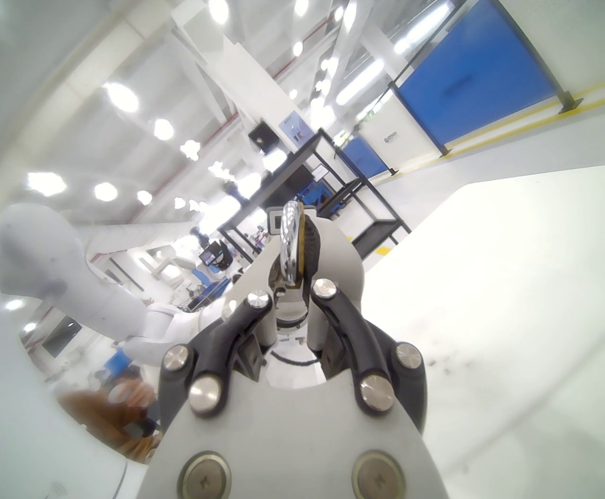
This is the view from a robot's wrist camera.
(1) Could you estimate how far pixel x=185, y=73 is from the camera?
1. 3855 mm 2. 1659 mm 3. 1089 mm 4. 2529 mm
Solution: 1.
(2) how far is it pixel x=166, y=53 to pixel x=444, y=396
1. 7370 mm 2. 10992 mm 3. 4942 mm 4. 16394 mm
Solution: 3.
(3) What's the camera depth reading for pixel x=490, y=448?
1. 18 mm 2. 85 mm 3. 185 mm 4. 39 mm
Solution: 3.
